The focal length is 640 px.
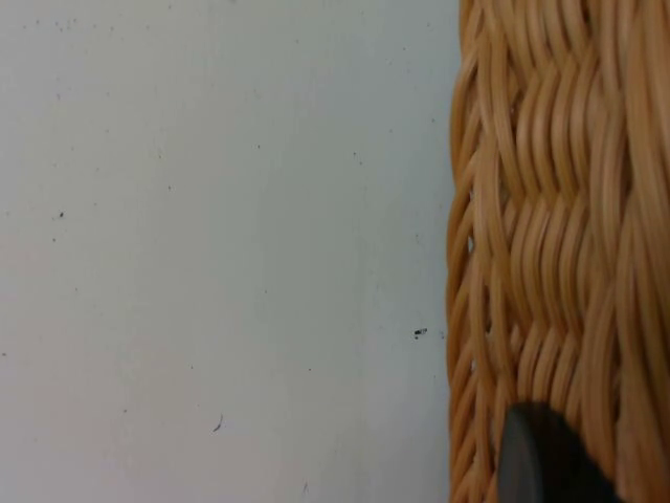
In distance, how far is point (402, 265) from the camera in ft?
0.86

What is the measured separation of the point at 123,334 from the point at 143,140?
0.06 meters

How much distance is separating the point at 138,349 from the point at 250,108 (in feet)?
0.29

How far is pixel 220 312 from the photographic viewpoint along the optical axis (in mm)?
220

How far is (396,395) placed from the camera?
0.861ft

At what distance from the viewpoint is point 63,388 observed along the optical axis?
19.4cm

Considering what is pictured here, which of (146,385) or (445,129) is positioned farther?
(445,129)

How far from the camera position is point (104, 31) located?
19.6 cm

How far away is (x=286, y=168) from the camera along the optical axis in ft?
0.76

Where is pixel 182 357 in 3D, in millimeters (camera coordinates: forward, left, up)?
(213, 52, -31)

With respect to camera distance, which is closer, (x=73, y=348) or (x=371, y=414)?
(x=73, y=348)

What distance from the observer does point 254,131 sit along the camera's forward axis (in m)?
0.22

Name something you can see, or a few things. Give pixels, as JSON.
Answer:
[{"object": "wicker wall", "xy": [554, 240]}]

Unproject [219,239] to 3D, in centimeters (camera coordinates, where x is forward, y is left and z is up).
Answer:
(21.9, 4.1, 0.8)

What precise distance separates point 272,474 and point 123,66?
147 millimetres

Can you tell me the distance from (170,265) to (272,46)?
3.34 inches

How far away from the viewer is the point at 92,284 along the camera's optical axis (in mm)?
197

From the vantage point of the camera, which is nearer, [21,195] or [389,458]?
[21,195]
